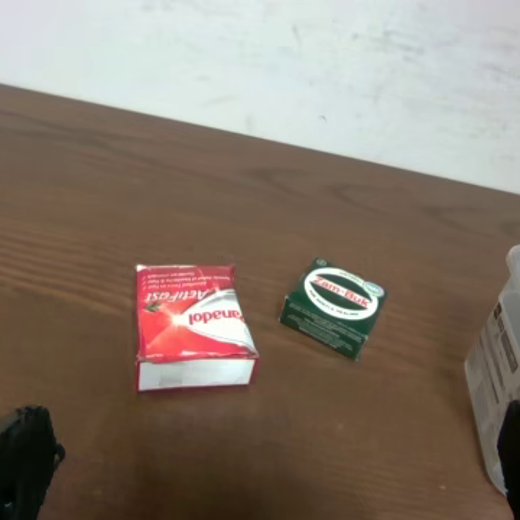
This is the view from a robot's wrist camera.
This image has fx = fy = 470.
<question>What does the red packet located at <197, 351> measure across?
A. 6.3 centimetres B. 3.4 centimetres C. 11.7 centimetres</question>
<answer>A</answer>
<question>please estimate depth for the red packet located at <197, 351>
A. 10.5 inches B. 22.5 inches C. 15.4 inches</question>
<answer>A</answer>
